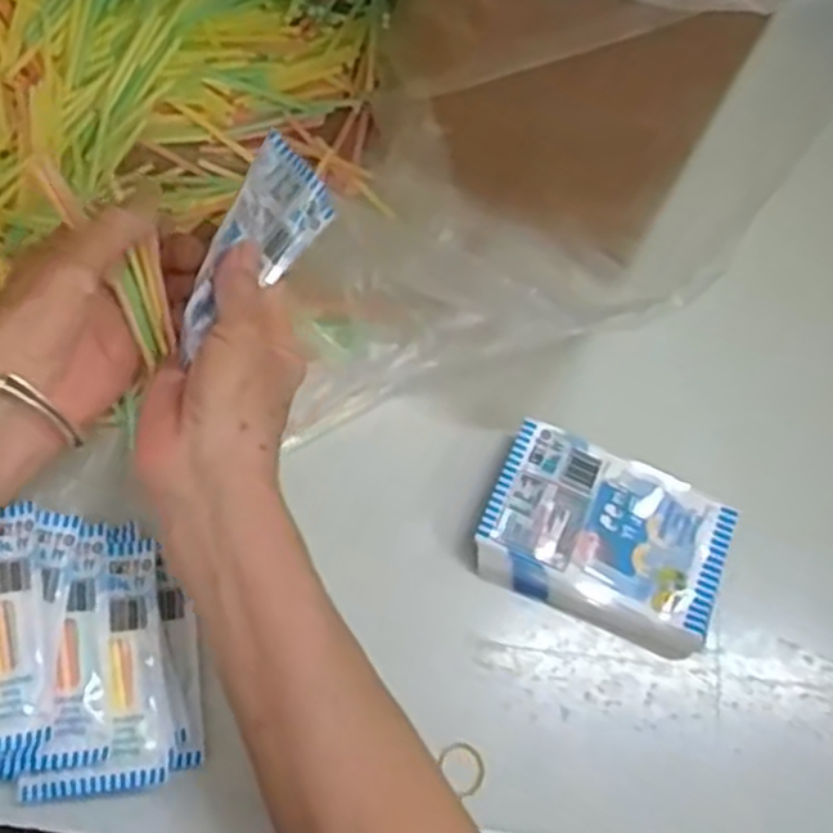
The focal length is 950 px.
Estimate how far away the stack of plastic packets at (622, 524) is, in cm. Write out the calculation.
Edges: (491, 489), (719, 589)
True size ~ 11.7 cm
Size in the image = sqrt((719 - 491)**2 + (589 - 489)**2) = 249 px
Distance from the camera = focal length * true size / size in the image = 950 * 11.7 / 249 = 44.6 cm
